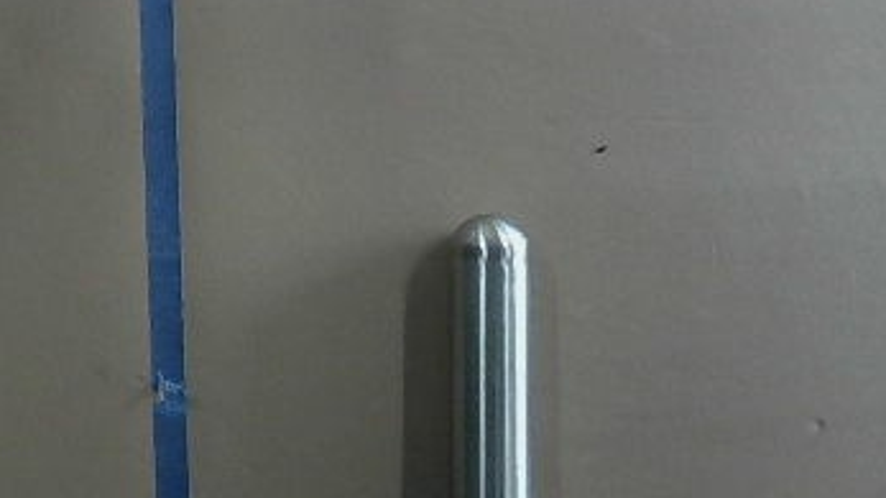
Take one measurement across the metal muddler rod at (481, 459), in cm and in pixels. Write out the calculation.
Real span ≈ 2.2 cm
Edges: (455, 459), (529, 459)
Span in the image = 529 - 455 = 74 px
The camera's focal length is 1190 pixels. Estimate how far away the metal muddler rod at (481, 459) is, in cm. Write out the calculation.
Depth = focal length * real span / span in the image = 1190 * 2.2 / 74 = 35.4 cm
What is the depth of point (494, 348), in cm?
35.2
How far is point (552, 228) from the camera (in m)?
0.370
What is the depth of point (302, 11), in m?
0.359
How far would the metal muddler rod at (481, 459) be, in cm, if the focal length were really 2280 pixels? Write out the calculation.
Depth = focal length * real span / span in the image = 2280 * 2.2 / 74 = 67.8 cm
